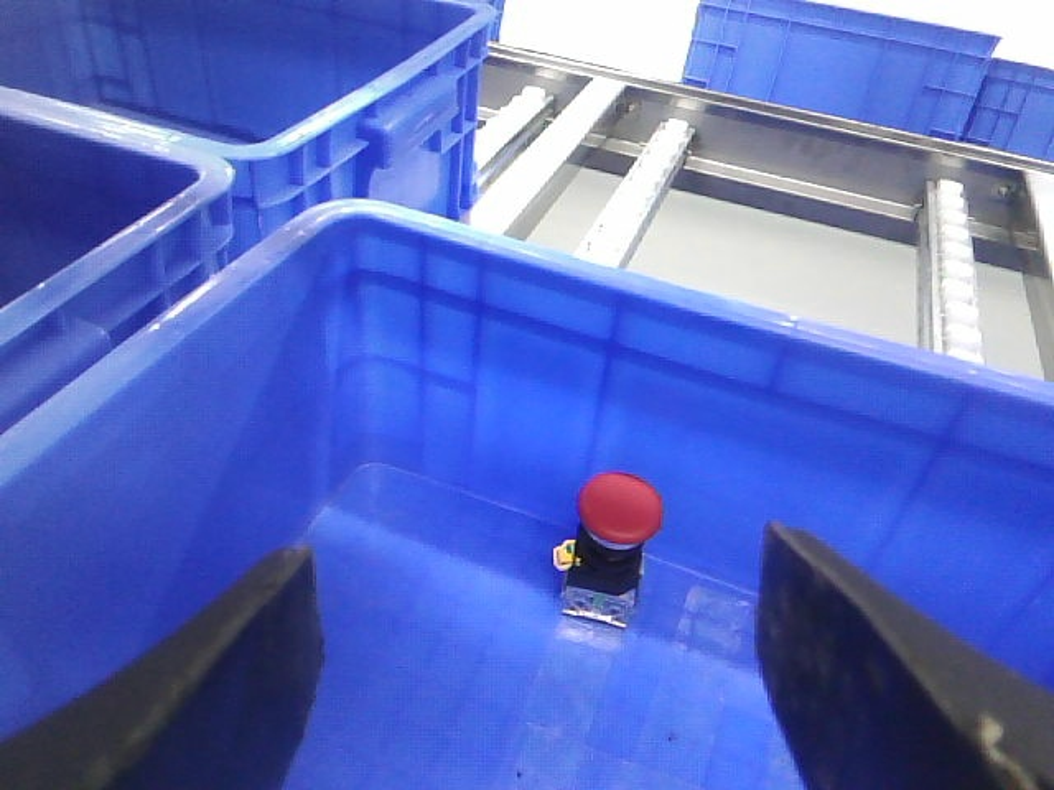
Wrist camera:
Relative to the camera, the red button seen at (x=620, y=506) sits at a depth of 14 inches.
